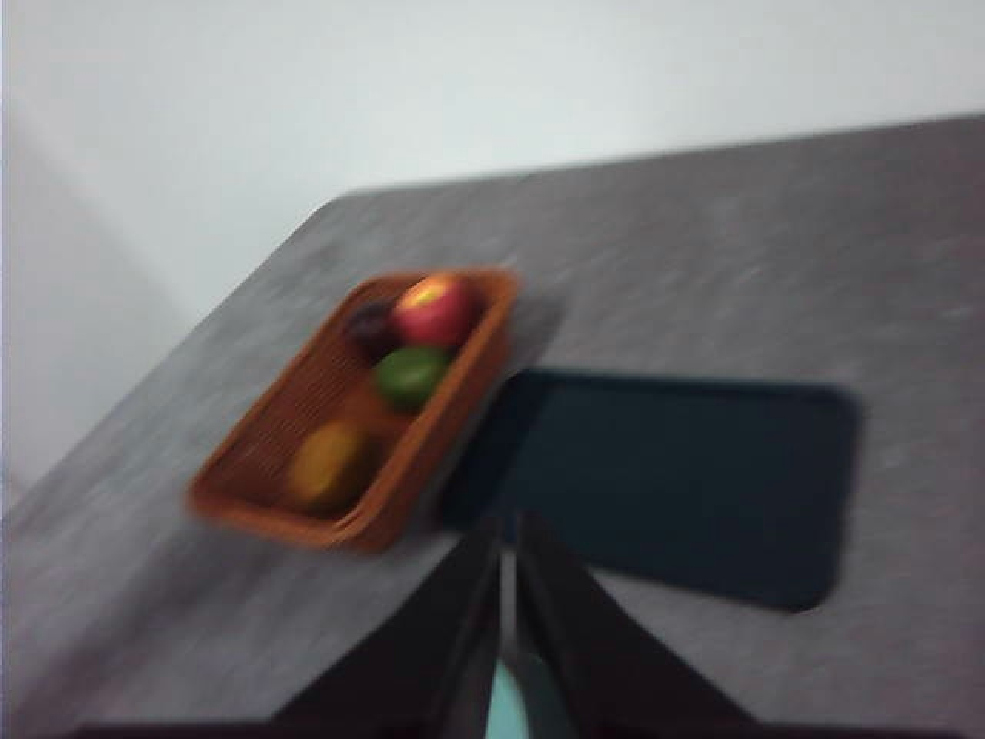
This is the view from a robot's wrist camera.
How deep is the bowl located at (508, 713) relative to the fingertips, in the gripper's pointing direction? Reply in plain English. About 15.6cm, forward only.
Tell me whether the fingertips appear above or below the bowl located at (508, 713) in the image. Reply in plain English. The fingertips appear above the bowl located at (508, 713) in the image.
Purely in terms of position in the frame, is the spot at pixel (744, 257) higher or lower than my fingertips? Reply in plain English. In the frame, the spot at pixel (744, 257) appears higher than the fingertips.
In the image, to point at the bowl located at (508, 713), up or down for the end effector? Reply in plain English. Go down to aim at the bowl located at (508, 713).
